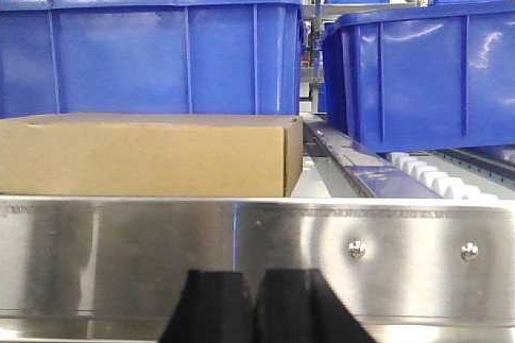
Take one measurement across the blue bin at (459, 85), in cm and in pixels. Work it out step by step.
Actual span ≈ 17.0 cm
Edge pixels: (454, 5), (463, 146)
Apparent span = √((463 − 454)² + (146 − 5)²) = 141 px
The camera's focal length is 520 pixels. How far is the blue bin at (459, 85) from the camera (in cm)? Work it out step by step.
Distance = focal length × actual span / apparent span = 520 × 17.0 / 141 = 62.7 cm
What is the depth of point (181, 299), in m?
0.102
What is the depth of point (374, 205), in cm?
27.5
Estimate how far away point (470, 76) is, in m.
0.639
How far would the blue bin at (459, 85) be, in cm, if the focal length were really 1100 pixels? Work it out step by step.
Distance = focal length × actual span / apparent span = 1100 × 17.0 / 141 = 132.6 cm
